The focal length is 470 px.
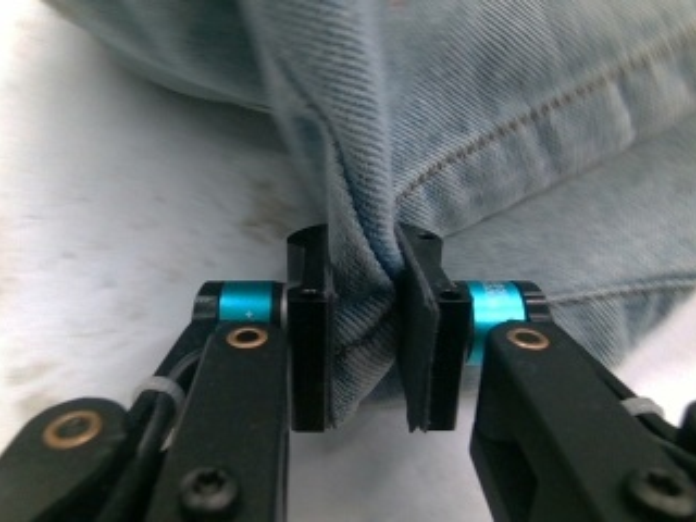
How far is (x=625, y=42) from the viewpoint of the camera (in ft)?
0.489

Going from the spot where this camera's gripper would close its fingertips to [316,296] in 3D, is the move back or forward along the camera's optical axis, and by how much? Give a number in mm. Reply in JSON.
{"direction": "back", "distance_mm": 33}

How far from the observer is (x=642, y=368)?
116 millimetres

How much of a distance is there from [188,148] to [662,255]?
134 mm

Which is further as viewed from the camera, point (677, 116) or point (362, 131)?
point (677, 116)

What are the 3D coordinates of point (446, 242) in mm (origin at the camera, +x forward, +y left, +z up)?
(121, -25, 5)

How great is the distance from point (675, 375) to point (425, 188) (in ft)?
0.258

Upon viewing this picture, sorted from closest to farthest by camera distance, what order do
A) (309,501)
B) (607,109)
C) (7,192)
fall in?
(309,501) → (7,192) → (607,109)

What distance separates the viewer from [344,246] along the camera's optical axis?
0.089 metres

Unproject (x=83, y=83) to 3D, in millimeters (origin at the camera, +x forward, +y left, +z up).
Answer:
(149, 87, 58)

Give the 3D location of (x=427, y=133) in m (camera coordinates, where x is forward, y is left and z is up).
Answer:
(0.115, -0.019, 0.031)

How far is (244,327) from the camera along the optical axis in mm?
73

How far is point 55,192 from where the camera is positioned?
12.6 centimetres

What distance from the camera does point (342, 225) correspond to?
0.290 feet

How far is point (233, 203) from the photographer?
0.132 metres

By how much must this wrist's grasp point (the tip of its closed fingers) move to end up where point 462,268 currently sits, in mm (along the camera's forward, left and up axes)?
(3, -25, 0)

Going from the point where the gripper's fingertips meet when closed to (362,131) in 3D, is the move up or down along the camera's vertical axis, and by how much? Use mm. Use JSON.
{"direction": "up", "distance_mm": 25}

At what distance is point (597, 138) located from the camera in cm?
14.3

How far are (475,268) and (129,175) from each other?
99mm

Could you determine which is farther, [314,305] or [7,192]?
[7,192]

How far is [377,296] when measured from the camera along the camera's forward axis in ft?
0.303

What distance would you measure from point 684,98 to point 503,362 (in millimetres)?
146

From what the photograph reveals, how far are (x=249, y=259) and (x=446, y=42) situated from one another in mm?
77

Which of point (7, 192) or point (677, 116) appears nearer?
point (7, 192)

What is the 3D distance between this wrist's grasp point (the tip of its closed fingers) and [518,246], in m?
0.042

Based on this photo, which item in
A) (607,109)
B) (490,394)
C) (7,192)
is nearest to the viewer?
(490,394)
